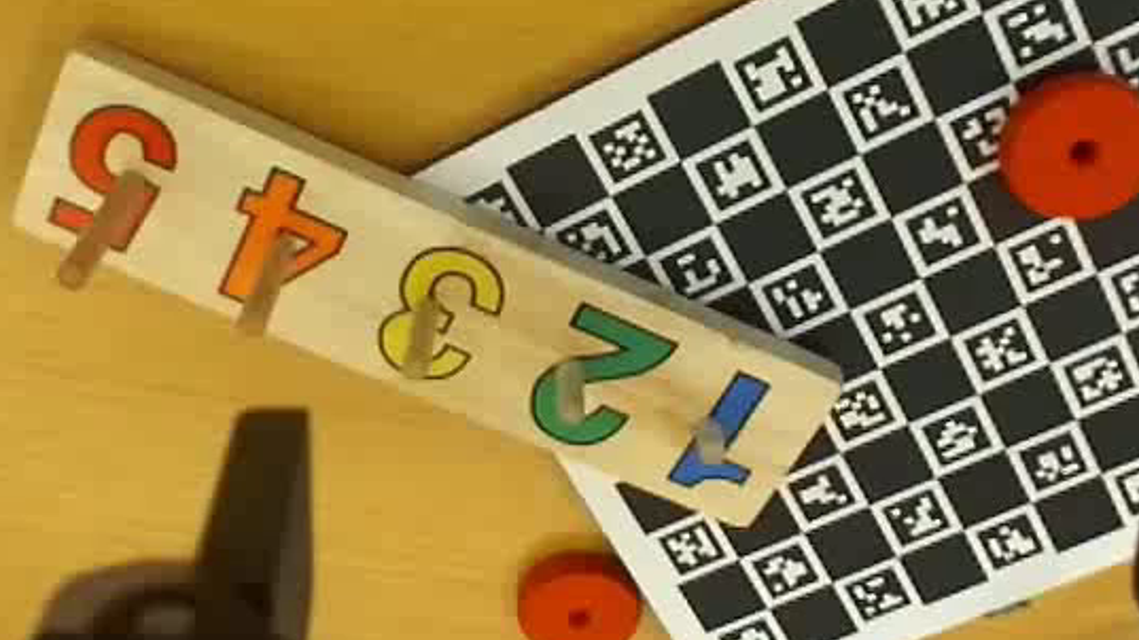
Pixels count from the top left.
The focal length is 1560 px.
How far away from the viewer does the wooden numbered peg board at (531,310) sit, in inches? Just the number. 15.8
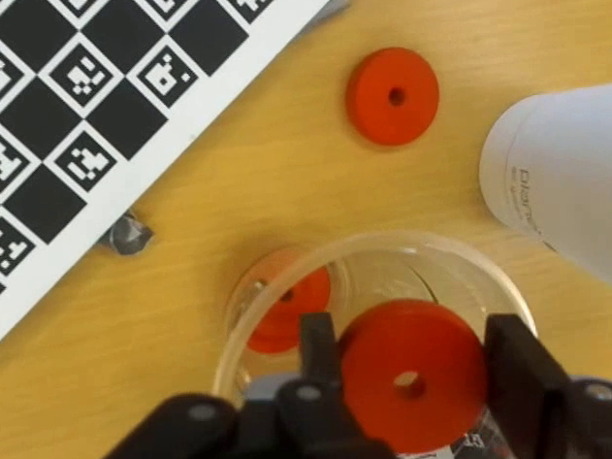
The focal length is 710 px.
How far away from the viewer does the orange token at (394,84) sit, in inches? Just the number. 10.7
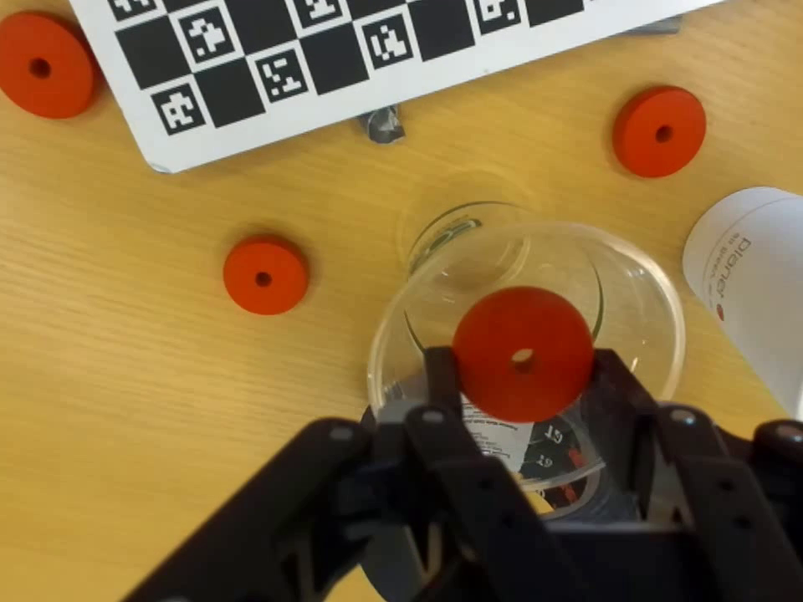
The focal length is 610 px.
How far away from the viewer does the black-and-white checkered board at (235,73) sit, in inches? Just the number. 8.7
